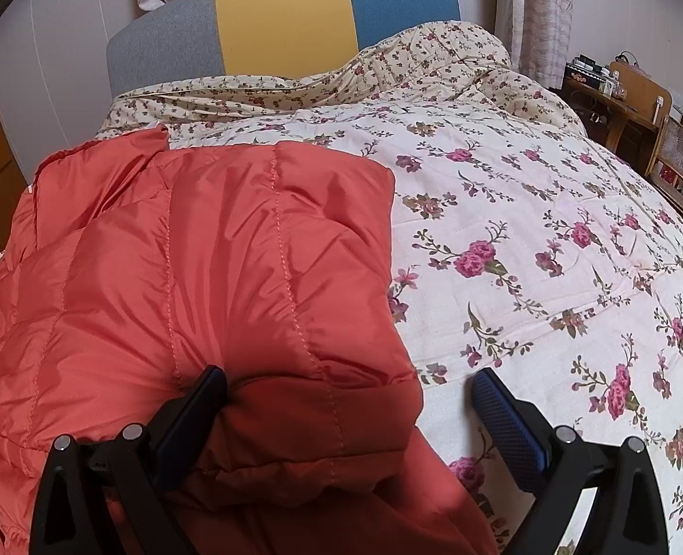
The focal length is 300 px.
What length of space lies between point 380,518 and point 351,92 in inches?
33.21

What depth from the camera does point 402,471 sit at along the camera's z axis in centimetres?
7.7

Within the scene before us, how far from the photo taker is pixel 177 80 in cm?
60.9

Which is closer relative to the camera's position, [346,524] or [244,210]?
[346,524]

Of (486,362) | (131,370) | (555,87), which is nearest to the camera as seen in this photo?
(131,370)

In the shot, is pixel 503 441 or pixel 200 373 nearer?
pixel 503 441

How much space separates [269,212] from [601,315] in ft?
0.600

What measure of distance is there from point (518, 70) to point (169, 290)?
140.5 cm

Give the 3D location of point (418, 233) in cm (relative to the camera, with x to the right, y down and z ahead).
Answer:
(4.4, -2.5, 16.5)

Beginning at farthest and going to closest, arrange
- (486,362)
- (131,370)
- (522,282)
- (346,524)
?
(522,282) → (486,362) → (131,370) → (346,524)

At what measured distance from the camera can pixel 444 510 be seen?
0.221 ft

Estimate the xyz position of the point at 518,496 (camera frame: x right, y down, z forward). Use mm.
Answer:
(65, 80, 72)

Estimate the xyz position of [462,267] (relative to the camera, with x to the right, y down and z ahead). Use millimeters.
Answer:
(64, -6, 147)

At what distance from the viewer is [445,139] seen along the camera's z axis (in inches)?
9.56

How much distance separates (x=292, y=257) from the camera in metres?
0.108

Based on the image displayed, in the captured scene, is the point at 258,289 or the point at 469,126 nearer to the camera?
the point at 258,289

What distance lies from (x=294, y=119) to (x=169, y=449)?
507mm

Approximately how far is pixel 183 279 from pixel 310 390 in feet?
0.231

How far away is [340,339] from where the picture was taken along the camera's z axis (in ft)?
0.306

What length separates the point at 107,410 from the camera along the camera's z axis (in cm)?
7.4

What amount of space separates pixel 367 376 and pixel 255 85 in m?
0.778

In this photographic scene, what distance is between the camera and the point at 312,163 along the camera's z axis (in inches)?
5.54

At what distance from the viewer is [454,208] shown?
0.581 ft
